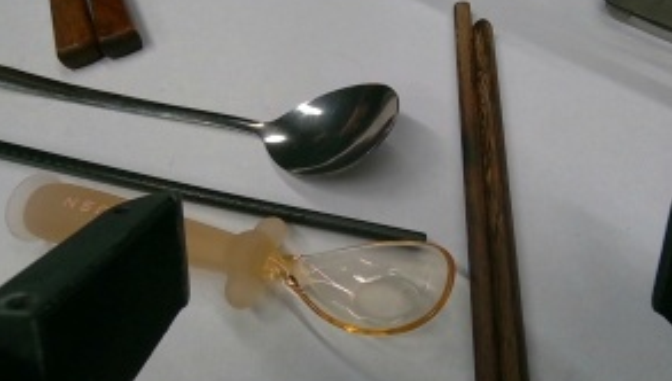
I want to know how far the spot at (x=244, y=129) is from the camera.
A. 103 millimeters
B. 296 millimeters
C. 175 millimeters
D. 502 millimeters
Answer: C
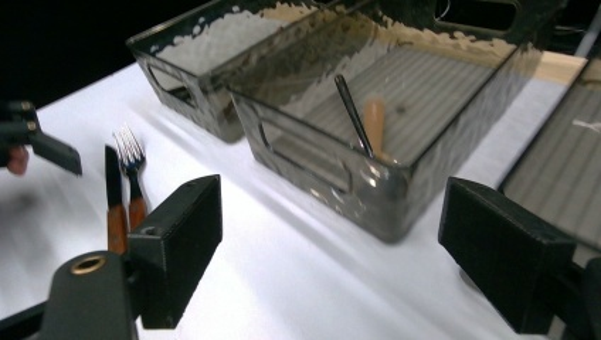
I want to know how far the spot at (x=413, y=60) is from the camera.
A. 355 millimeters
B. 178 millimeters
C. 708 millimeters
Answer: A
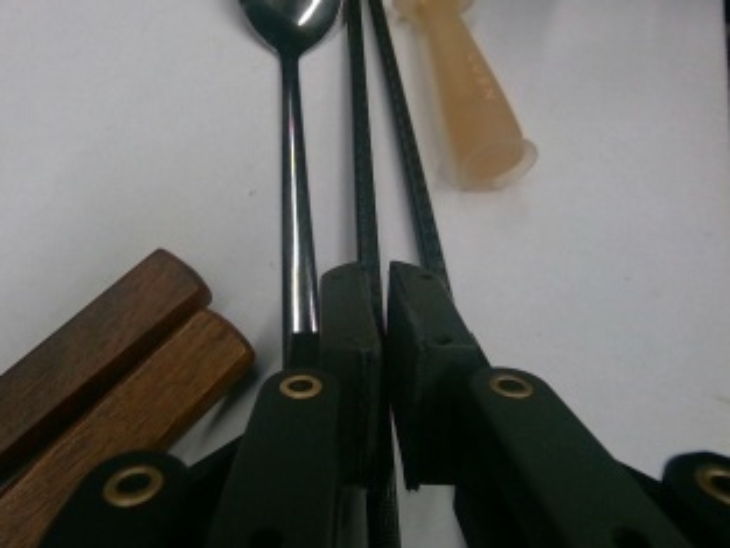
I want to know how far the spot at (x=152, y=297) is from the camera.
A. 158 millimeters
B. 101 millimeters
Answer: B
